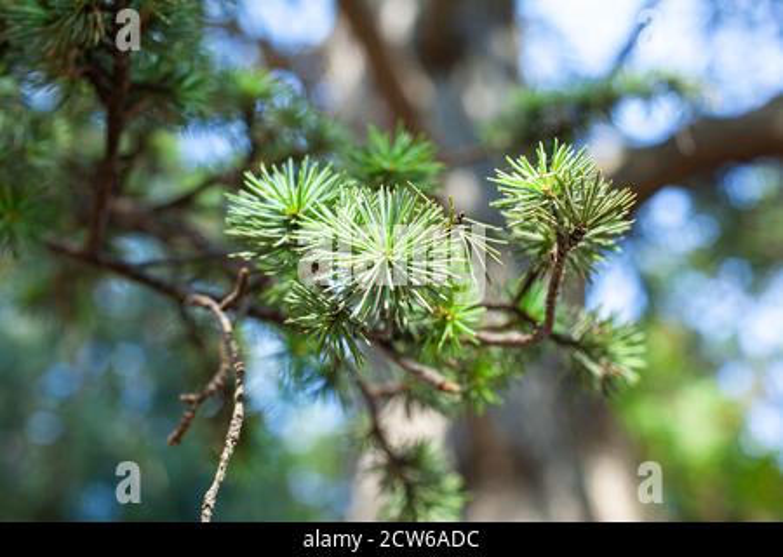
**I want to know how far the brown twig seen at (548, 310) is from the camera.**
0.446m

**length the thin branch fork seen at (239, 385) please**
0.096m

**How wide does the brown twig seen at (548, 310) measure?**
0.005m

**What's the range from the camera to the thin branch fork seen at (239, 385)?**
0.435m

